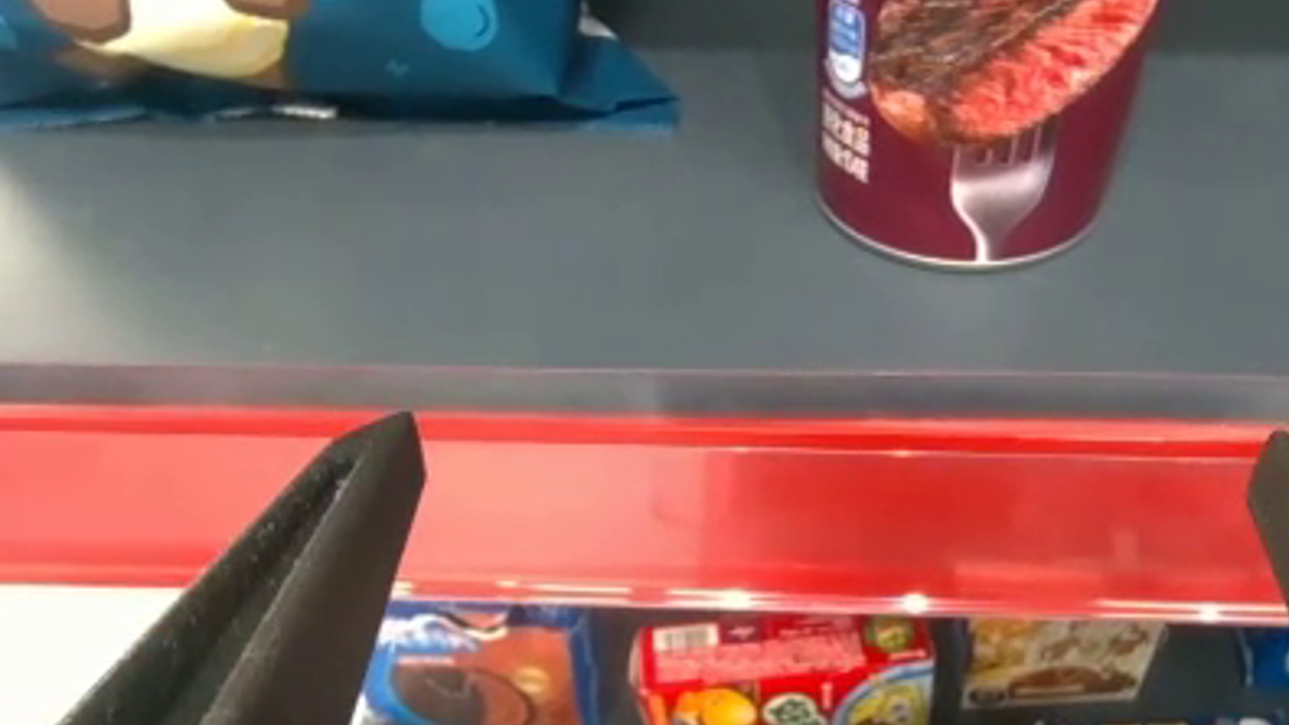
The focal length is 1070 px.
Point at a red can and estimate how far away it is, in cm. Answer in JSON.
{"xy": [987, 14], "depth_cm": 18.5}
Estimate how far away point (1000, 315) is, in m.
0.212
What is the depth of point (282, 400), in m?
0.207
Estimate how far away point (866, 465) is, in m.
0.201
